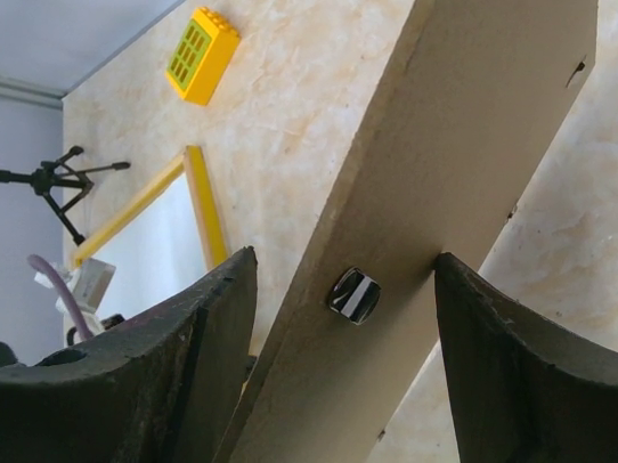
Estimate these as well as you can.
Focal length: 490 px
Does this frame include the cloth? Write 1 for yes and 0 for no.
0
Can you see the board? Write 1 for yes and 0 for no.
1
